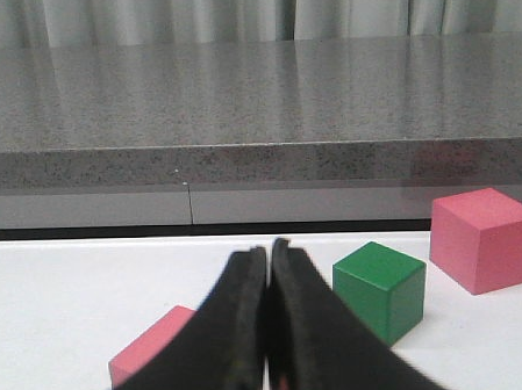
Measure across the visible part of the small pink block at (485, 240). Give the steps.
True size ≈ 9.2 cm
Edge pixels: (481, 293), (489, 188)
Size in pixels = sqrt((489 - 481)^2 + (293 - 188)^2) = 105 px
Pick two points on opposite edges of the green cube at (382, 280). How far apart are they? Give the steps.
True size ≈ 6.8 cm
Edge pixels: (354, 250), (419, 320)
Size in pixels = sqrt((419 - 354)^2 + (320 - 250)^2) = 96 px
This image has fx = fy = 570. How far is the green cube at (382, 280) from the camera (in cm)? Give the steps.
Depth = focal length * true size / size in pixels = 570 * 6.8 / 96 = 40.4 cm
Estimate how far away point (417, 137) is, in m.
0.528
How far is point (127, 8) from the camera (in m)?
1.058
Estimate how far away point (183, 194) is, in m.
0.562
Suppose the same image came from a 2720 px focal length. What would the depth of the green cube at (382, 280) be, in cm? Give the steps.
Depth = focal length * true size / size in pixels = 2720 * 6.8 / 96 = 192.7 cm
